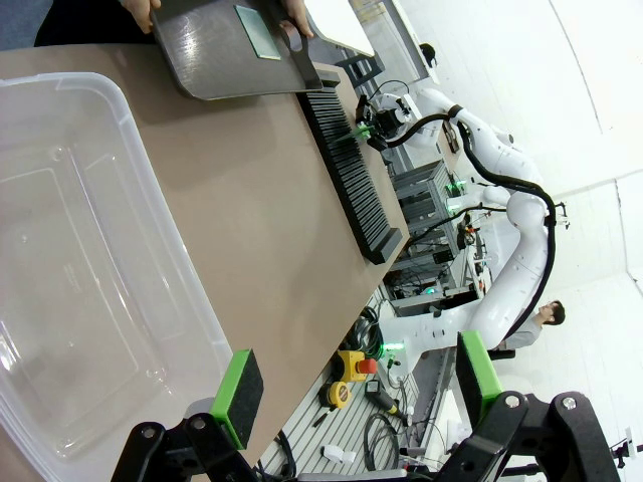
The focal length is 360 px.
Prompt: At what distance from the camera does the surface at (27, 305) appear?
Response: I'd say 0.8ft.

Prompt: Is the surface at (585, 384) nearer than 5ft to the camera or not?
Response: No

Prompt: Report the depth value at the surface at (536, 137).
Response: Its depth is about 11.3ft.

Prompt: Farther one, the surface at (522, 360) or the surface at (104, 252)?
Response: The farther one is the surface at (522, 360).

